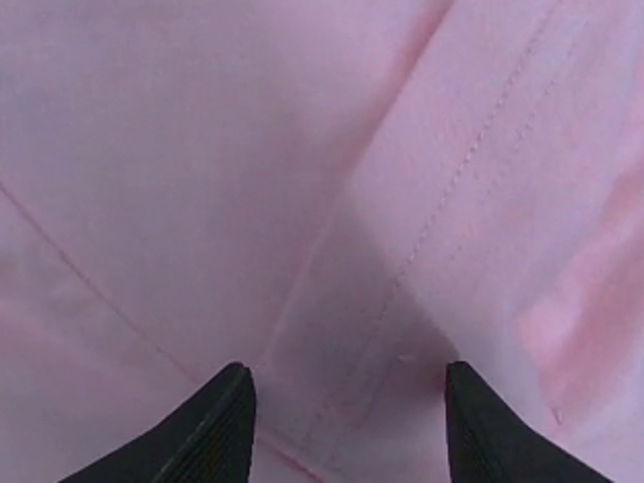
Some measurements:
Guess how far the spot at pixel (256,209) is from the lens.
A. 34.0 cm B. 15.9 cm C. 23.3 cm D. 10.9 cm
B.
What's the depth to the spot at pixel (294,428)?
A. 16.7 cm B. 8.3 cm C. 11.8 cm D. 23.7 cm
A.
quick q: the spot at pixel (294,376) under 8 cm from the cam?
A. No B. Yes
A.
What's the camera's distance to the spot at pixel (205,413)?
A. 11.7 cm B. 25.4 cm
A.
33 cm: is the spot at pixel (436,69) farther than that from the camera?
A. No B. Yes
A.
